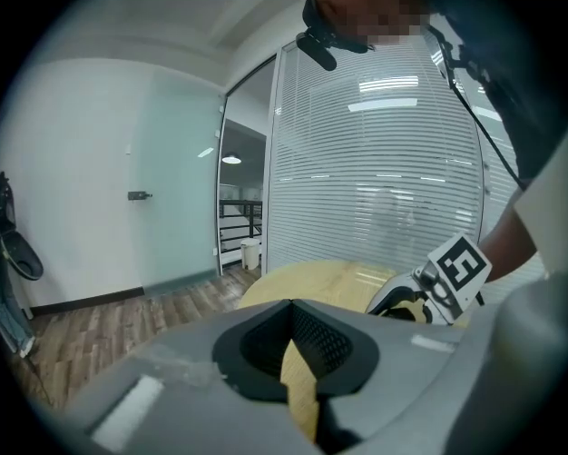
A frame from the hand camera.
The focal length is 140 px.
1. Taking 4.4 m as the threshold, is the point at 234,223 beyond it from the camera? Write 1 for yes and 0 for no.
0
2. Taking 0.3 m as the threshold, is the point at 304,249 beyond it from the camera? Write 1 for yes and 0 for no.
1
3. Taking 0.3 m as the threshold, is the point at 310,194 beyond it from the camera? Write 1 for yes and 0 for no.
1
4. Taking 0.6 m as the threshold, is the point at 159,205 beyond it from the camera? Write 1 for yes and 0 for no.
1
5. Taking 1 m as the threshold, is the point at 212,247 beyond it from the camera? Write 1 for yes and 0 for no.
1
